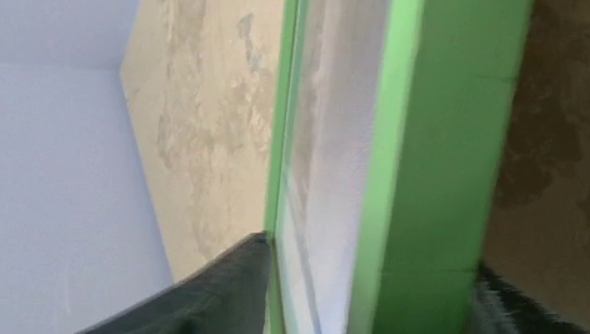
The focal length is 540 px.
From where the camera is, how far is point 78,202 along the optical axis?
0.747 metres

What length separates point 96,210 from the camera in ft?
2.462

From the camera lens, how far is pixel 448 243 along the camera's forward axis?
0.316 ft

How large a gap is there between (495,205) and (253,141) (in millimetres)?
272

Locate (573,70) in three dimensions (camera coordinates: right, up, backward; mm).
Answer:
(126, 44, -225)

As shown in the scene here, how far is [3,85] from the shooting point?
79.9cm

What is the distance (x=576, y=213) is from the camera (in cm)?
22.9

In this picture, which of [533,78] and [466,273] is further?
[533,78]

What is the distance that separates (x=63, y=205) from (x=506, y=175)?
2.034 feet

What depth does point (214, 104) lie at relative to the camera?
1.868 feet

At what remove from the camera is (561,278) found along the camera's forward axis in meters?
0.238

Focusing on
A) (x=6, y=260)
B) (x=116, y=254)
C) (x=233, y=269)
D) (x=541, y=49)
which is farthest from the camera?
(x=116, y=254)

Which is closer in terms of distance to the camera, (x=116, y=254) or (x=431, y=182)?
(x=431, y=182)

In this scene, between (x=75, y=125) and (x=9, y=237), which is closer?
(x=9, y=237)

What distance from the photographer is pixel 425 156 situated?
0.092m

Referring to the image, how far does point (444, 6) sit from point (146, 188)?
744 millimetres

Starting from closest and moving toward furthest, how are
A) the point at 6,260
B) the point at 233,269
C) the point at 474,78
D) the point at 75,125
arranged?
the point at 474,78 → the point at 233,269 → the point at 6,260 → the point at 75,125

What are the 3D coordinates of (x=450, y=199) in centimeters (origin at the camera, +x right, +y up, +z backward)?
(2.8, -0.6, -9.4)

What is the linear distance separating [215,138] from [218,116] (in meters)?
0.023

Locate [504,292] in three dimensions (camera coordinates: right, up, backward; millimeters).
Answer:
(39, -24, -96)

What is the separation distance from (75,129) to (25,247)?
184 millimetres

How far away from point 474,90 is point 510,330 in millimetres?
40

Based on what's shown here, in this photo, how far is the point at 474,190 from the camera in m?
0.094
